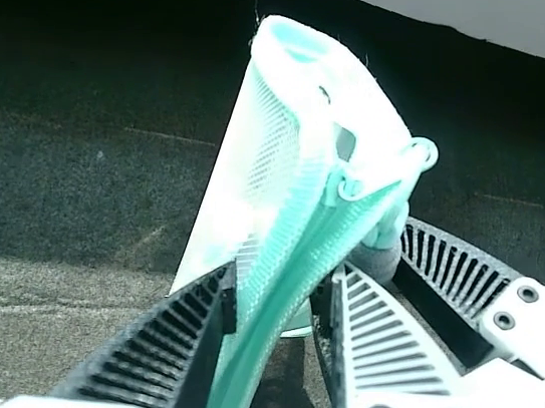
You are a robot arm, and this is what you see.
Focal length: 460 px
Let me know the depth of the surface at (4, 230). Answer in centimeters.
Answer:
25.9 centimetres.
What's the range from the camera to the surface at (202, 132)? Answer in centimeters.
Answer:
30.6 centimetres.
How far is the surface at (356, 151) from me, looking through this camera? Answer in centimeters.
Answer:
10.7 centimetres.
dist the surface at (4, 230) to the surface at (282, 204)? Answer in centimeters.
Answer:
21.4 centimetres.
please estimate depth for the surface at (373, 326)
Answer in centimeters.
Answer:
9.9 centimetres.
